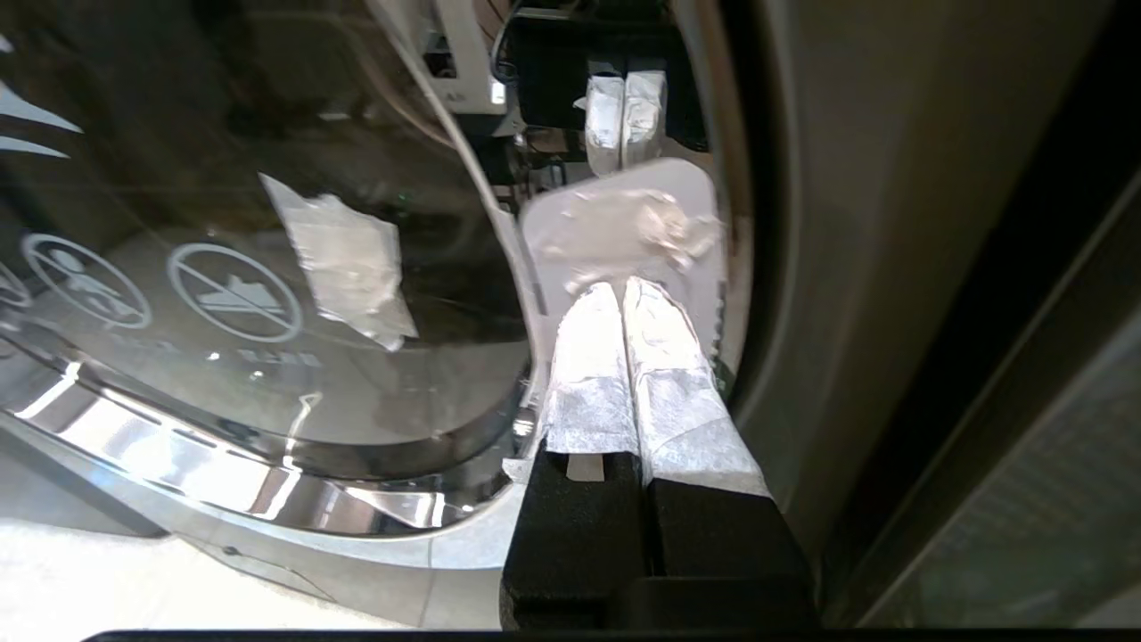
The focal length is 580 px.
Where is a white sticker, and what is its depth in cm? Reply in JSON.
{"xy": [239, 295], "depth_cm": 23.8}
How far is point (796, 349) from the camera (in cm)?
20.1
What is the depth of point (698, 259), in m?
0.155
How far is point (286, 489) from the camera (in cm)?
35.4
